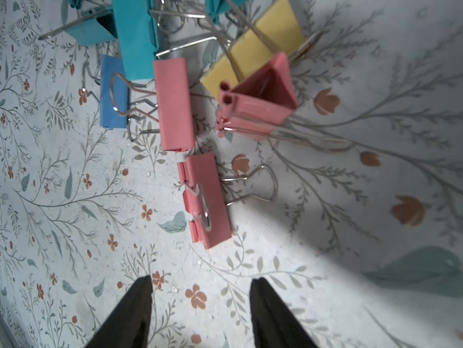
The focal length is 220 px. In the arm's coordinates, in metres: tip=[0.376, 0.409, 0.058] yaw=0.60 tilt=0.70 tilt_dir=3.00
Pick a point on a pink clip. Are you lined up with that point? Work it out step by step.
Pink clip: pixel (204, 201)
Spot straight below the gripper: (242, 253)
Error right in the picture ~ -0.017 m
Error up in the picture ~ 0.031 m
Picture right, in the arm's axes = (cos(yaw), sin(yaw)) = (cos(0.60), sin(0.60)) = (0.825, 0.565)
Picture up, in the arm's axes = (-sin(yaw), cos(yaw)) = (-0.565, 0.825)
Move = error right * picture right + error up * picture up = -0.017 * (0.825, 0.565) + 0.031 * (-0.565, 0.825) = (-0.032, 0.016) m
New position = tip + move = (0.376, 0.409) + (-0.032, 0.016) = (0.344, 0.425) m
Distance to move = sqrt((-0.032)**2 + 0.016**2) = 0.036 m
Lined up (within 0.02 m)? 0.036 >= 0.02, so no
